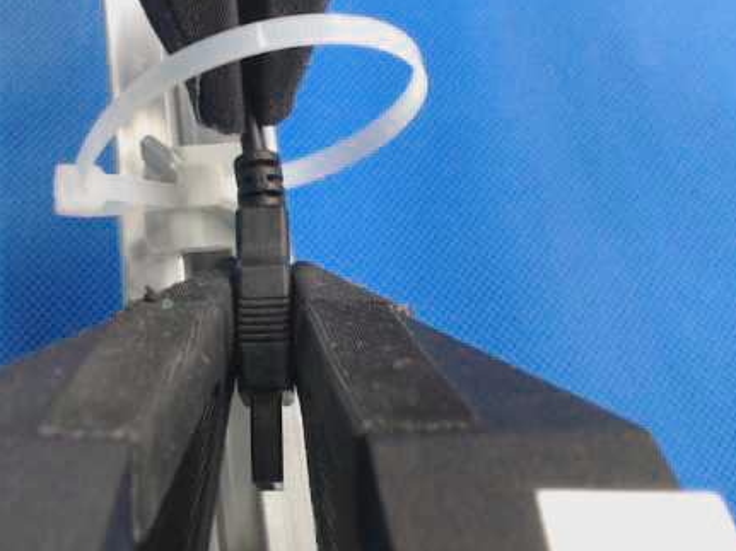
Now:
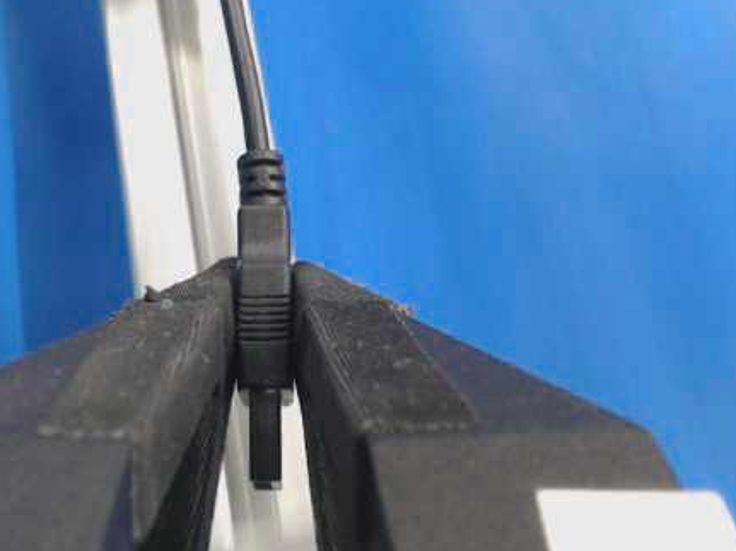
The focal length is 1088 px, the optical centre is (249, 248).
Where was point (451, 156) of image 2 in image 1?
hidden
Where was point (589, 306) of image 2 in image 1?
out of view
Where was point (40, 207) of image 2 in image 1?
out of view
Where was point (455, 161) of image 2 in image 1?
hidden
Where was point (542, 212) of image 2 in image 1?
out of view
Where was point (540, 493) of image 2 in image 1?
on the gripper
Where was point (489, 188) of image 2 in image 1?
out of view
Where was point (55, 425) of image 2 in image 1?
on the gripper
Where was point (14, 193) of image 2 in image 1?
out of view
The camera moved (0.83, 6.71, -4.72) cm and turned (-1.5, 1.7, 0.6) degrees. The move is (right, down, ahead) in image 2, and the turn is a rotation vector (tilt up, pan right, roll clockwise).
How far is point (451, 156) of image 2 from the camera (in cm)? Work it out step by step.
Same point in image 1: hidden, so can't triangulate
Depth ≈ 24.2 cm
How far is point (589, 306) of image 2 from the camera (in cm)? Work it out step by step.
Same point in image 1: out of view, so can't triangulate
Depth ≈ 23.0 cm
